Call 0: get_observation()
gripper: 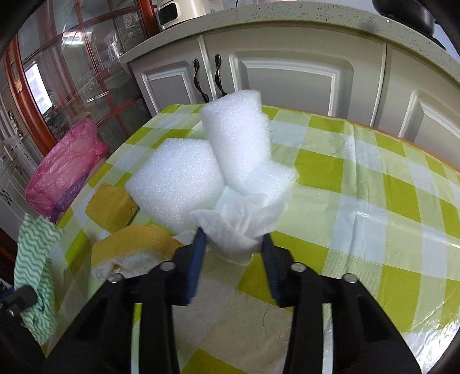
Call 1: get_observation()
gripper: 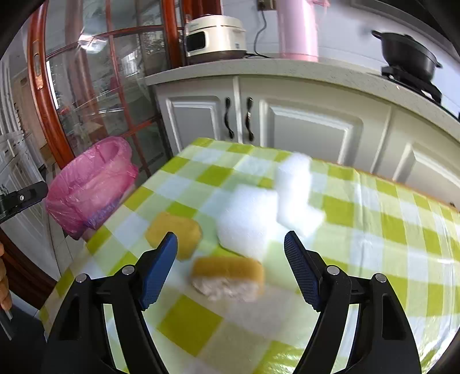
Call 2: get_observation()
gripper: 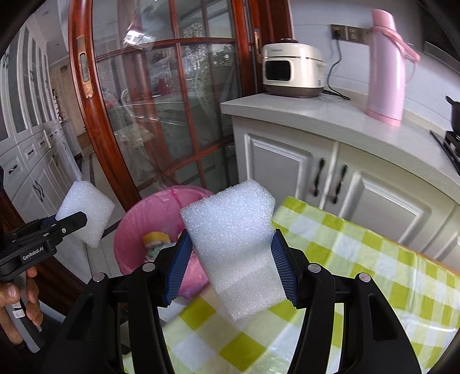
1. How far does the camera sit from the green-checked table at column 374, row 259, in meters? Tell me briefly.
It's about 0.264m away.
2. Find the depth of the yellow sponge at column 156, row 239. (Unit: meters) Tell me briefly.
I'd say 0.386m.
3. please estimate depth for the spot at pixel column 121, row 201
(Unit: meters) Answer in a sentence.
The camera is 0.560m from the spot at pixel column 121, row 201.
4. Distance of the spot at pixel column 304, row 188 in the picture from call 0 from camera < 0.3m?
yes
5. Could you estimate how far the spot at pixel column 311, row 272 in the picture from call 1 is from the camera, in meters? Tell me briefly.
About 0.072m from the camera.
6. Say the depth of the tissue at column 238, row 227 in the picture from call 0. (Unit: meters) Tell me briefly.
Roughly 0.115m.
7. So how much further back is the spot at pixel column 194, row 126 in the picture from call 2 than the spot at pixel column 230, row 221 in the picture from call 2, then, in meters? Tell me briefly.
0.587m, approximately.
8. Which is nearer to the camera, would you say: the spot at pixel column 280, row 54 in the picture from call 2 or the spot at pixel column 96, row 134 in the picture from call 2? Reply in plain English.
The spot at pixel column 96, row 134 in the picture from call 2, by the look of it.
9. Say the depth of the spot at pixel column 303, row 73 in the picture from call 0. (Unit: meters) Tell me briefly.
Close to 0.264m.
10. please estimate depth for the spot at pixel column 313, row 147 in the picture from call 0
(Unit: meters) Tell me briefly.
I'd say 0.199m.
